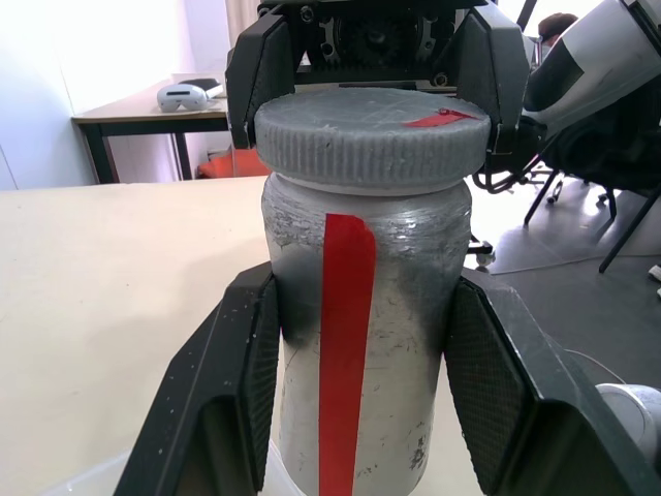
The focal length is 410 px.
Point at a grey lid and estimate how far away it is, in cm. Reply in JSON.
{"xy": [336, 140], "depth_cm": 6.5}
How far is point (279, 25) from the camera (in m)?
0.128
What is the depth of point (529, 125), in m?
0.317
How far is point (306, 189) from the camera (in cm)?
7.3
